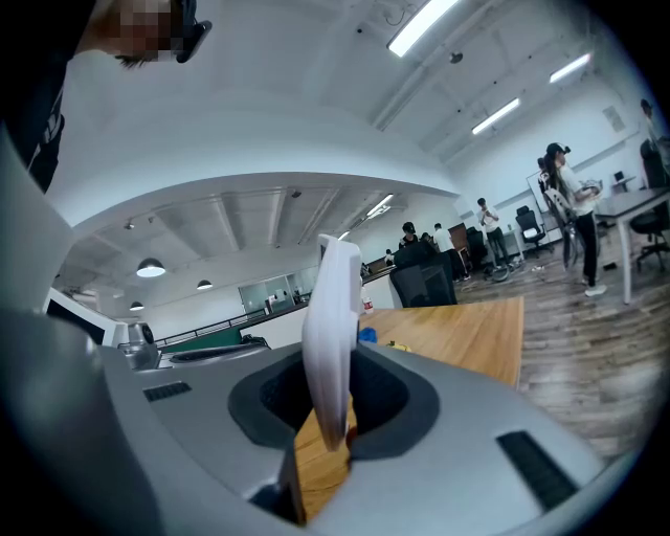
- Estimate depth: the spot at (205,227). Give it in feet.
= 11.3
- The spot at (353,131) or the spot at (211,314), farther from camera?
= spot at (211,314)
- How much further from the camera does the spot at (461,201) appear to be than the spot at (294,316)? Give it in feet.
= 7.4
- Now find how far the spot at (211,314) is from the spot at (343,215). Give it in feet.
= 18.1
- Camera distance of the spot at (398,258)? Give it in feet.
= 4.3
- Need depth of the spot at (343,215) from the camera. Give it in feet.
= 17.1
